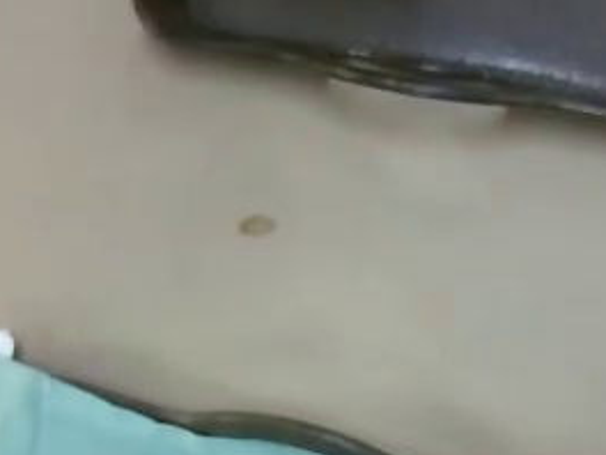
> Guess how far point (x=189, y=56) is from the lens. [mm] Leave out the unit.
410
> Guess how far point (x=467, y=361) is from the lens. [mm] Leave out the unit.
350
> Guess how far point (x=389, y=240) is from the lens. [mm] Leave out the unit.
369
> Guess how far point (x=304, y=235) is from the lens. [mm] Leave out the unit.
376
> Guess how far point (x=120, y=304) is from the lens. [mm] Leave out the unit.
385
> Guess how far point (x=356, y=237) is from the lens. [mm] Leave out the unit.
372
